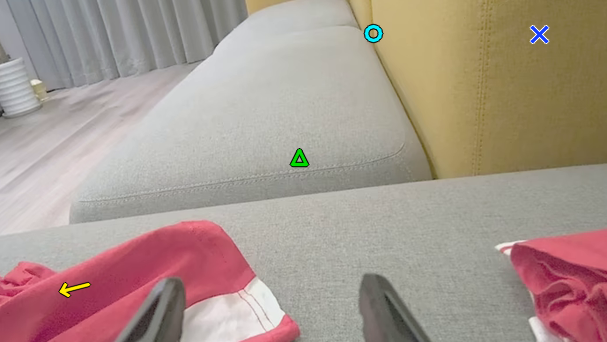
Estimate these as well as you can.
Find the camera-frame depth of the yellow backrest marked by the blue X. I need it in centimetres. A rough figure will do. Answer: 48 cm
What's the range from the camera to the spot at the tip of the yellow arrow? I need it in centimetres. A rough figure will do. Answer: 23 cm
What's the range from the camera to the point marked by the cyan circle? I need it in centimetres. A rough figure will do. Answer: 145 cm
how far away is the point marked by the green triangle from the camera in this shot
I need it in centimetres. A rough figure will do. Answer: 62 cm
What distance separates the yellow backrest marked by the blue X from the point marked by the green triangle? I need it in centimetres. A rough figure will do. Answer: 30 cm
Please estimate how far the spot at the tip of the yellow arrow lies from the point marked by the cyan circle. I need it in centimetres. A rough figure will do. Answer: 136 cm
